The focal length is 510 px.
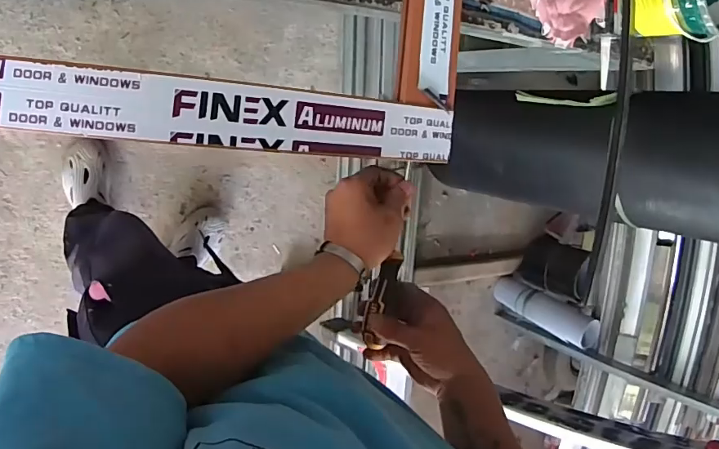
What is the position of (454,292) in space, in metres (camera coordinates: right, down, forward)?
(0.329, 0.243, 1.729)

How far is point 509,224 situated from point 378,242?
4.700 feet

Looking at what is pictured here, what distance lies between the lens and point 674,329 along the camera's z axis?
128.7 centimetres

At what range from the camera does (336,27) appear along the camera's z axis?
1.23 m

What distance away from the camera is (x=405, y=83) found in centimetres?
48.0

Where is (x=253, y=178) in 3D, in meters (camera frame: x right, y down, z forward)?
(-0.273, -0.116, 1.278)

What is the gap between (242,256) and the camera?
4.272 feet

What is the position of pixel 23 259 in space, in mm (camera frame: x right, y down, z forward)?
(-778, 119, 996)

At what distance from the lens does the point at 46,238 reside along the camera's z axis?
3.365 feet

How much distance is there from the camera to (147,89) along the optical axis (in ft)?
1.17

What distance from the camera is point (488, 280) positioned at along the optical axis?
1815 mm

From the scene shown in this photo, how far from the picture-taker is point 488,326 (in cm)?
186.7

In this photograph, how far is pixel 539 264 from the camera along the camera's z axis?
1812 mm
